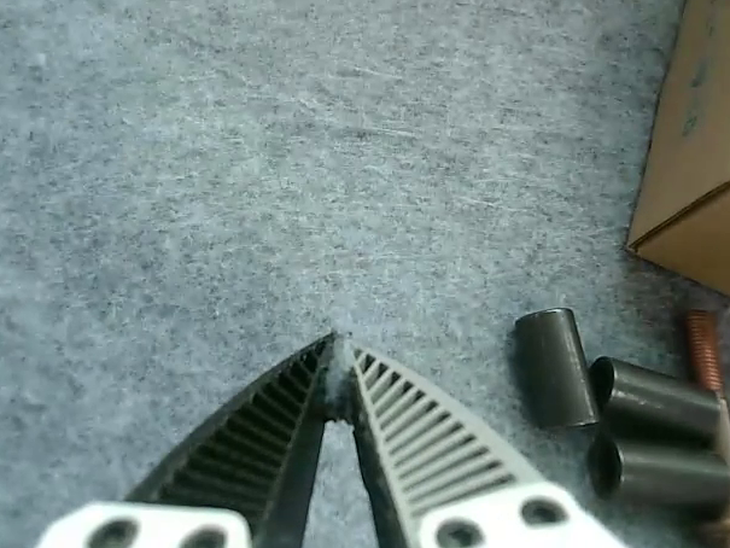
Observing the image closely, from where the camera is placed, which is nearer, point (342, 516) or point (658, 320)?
point (342, 516)

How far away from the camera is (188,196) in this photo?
0.571 ft

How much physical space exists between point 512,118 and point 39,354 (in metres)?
0.17

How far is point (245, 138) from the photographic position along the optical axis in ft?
0.60

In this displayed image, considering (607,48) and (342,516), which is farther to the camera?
(607,48)

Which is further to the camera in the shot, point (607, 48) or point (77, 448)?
point (607, 48)

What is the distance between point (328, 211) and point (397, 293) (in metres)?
0.04

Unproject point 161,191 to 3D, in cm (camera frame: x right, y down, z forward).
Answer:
(-6.4, -2.6, 17.4)

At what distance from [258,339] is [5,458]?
0.07 metres

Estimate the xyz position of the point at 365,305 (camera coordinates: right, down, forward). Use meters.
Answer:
(0.000, 0.010, 0.168)

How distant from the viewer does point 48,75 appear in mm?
183

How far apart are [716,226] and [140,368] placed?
0.17 meters

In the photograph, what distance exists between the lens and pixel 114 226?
0.551ft

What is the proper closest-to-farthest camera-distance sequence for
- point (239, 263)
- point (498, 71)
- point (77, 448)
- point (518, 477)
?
1. point (518, 477)
2. point (77, 448)
3. point (239, 263)
4. point (498, 71)

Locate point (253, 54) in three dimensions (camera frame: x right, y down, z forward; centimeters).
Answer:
(-4.0, -7.8, 19.6)

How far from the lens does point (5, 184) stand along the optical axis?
0.553 ft

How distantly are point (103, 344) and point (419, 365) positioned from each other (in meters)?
0.09

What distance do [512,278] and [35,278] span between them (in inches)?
5.68

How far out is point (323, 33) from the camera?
7.98 inches

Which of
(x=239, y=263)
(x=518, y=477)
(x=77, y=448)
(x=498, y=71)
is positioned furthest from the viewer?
(x=498, y=71)

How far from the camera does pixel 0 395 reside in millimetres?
148

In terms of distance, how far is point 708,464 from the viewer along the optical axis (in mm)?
151

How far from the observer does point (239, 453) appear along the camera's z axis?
92mm
